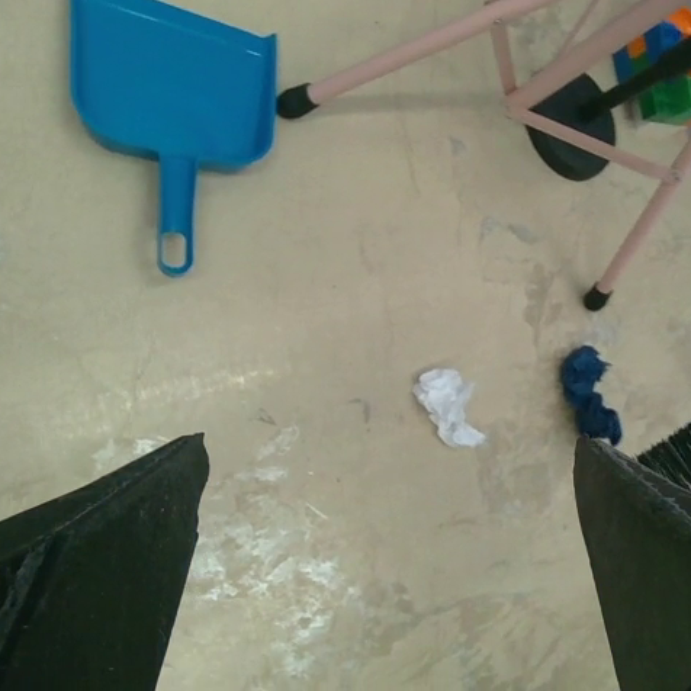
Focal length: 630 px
If a vertical line through the gripper splits the frame and I delete the piece holding the blue dustpan, is it the left or right piece that gets deleted?

left

Should an alarm that triggers when the blue dustpan is right of the gripper in the camera view stay silent?

yes

